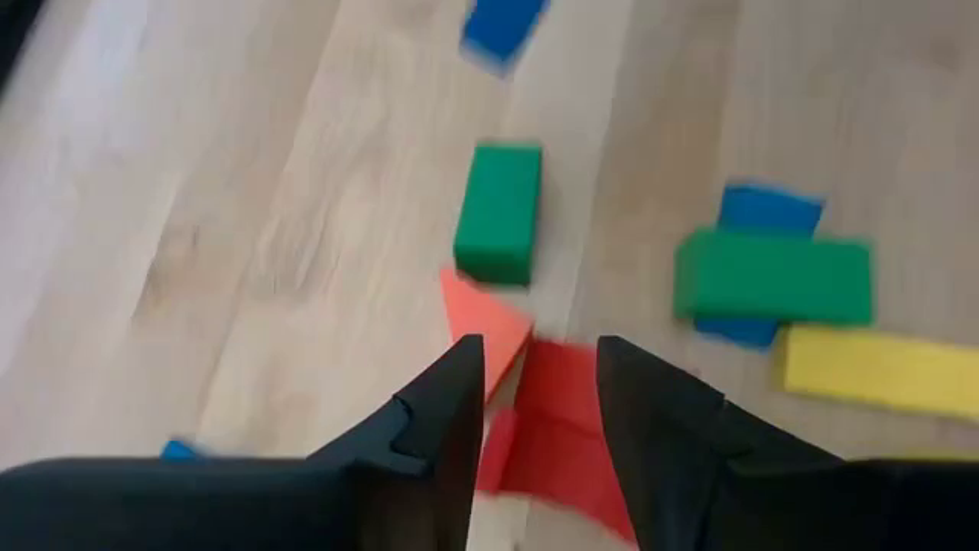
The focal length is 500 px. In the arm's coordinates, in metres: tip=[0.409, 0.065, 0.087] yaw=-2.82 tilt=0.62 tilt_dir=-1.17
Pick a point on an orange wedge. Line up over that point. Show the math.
Orange wedge: pixel (487, 320)
Spot straight below the gripper: (533, 388)
Offset right in the image: about -0.017 m
Offset up in the image: about 0.022 m
Image right, in the arm's axes = (cos(yaw), sin(yaw)) = (cos(-2.82), sin(-2.82)) = (-0.949, -0.316)
Image up, in the arm's axes = (-sin(yaw), cos(yaw)) = (0.316, -0.949)
Move = offset right * image right + offset up * image up = -0.017 * (-0.949, -0.316) + 0.022 * (0.316, -0.949) = (0.023, -0.016) m
Target = tip + move = (0.409, 0.065) + (0.023, -0.016) = (0.432, 0.049) m
Distance to move = sqrt(0.023^2 + (-0.016)^2) = 0.028 m
Lined up already (within 0.02 m)? 0.028 >= 0.02, so no
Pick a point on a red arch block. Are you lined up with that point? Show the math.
Red arch block: pixel (554, 436)
Spot straight below the gripper: (533, 388)
Offset right in the image: about 0.007 m
Offset up in the image: about -0.017 m
Image right, in the arm's axes = (cos(yaw), sin(yaw)) = (cos(-2.82), sin(-2.82)) = (-0.949, -0.316)
Image up, in the arm's axes = (-sin(yaw), cos(yaw)) = (0.316, -0.949)
Move = offset right * image right + offset up * image up = 0.007 * (-0.949, -0.316) + (-0.017) * (0.316, -0.949) = (-0.012, 0.014) m
Target = tip + move = (0.409, 0.065) + (-0.012, 0.014) = (0.397, 0.079) m
Distance to move = sqrt((-0.012)^2 + 0.014^2) = 0.018 m
Lined up (within 0.02 m)? 0.018 < 0.02, so yes
